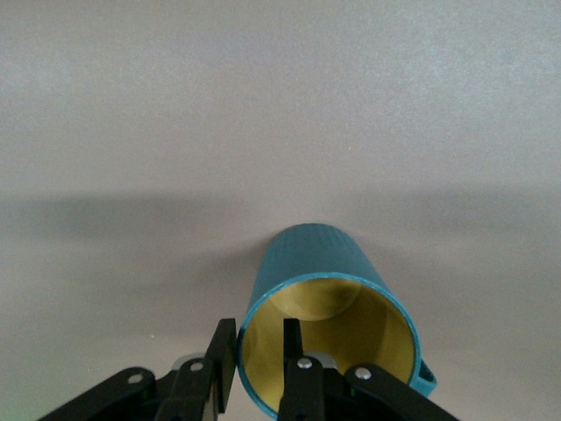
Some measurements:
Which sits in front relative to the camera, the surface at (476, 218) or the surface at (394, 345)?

The surface at (394, 345)

